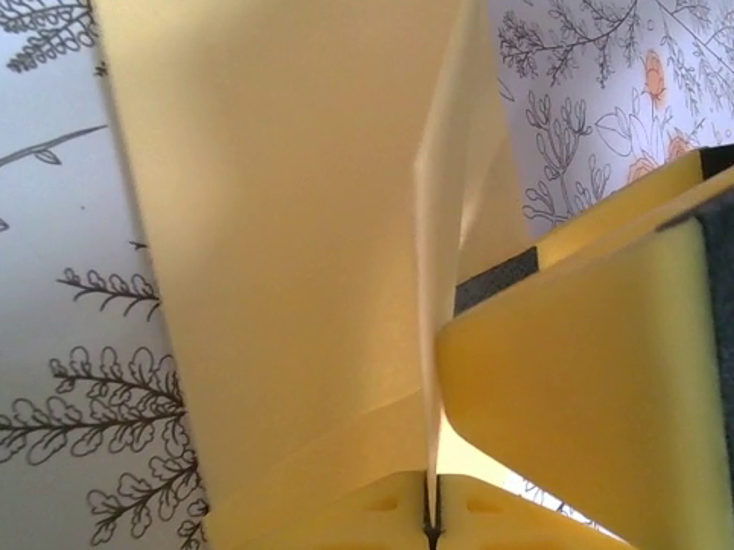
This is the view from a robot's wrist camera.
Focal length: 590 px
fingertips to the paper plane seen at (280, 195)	5.7cm
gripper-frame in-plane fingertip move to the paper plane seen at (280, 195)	2.6cm left / 4.2cm up
